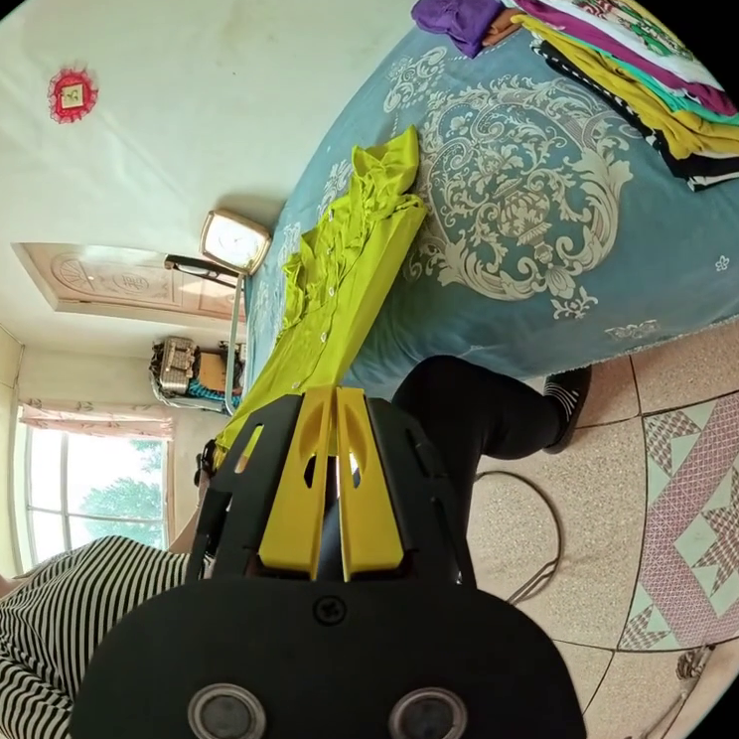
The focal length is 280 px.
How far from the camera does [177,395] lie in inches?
118.94

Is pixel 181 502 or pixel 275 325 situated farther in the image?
pixel 181 502

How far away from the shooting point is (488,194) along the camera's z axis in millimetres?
387

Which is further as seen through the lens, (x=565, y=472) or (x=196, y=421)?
(x=196, y=421)

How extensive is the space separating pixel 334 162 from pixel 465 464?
116.0 cm

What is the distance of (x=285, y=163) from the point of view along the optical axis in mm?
1210

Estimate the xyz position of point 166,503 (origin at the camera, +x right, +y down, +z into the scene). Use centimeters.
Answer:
(-293.9, 192.8, 303.6)

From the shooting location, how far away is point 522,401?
51.6 cm

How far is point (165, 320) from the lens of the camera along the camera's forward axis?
2.62m

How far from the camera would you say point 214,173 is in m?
1.17

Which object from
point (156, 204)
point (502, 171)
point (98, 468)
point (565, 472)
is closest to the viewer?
point (502, 171)

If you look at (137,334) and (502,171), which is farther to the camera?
(137,334)

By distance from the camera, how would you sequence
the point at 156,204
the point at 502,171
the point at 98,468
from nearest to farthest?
the point at 502,171, the point at 156,204, the point at 98,468

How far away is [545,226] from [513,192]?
9.5 cm

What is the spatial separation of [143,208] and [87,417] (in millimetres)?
3410

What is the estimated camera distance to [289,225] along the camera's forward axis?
4.356 feet

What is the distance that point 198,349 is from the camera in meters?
3.21

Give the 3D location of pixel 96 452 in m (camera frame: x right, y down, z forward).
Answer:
(-4.002, 1.154, 2.685)

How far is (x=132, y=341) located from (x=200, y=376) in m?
1.13

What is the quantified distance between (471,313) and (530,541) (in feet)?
2.93

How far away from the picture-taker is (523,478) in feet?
2.89

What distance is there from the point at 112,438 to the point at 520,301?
4.78 meters

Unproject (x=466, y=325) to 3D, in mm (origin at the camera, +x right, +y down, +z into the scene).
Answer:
(156, -72, 434)
